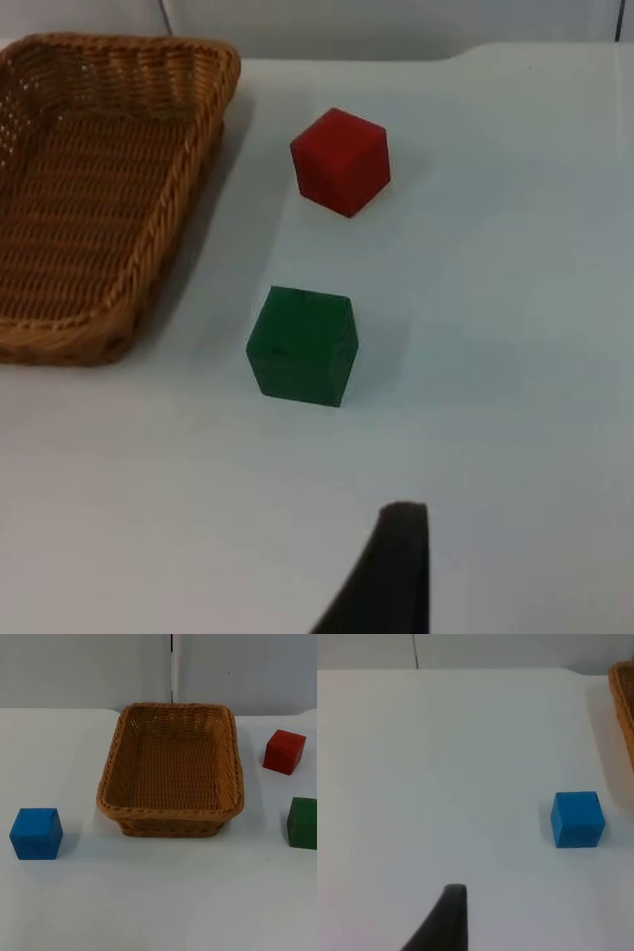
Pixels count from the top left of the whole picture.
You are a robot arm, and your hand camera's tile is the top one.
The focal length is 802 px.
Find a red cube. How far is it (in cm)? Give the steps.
Position in the image: (341, 159)
Endpoints: (294, 138), (387, 183)
Size in the image = √((387 − 294)² + (183 − 138)²) = 103 px
Real size ≈ 7.5 cm
Distance from the camera = focal length × real size / size in the image = 802 × 7.5 / 103 = 58.4 cm
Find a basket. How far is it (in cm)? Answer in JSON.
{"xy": [196, 185], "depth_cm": 56.2}
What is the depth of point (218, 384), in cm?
49.9
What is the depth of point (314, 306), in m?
0.471
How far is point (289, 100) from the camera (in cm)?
67.3
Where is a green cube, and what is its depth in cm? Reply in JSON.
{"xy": [302, 344], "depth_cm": 45.4}
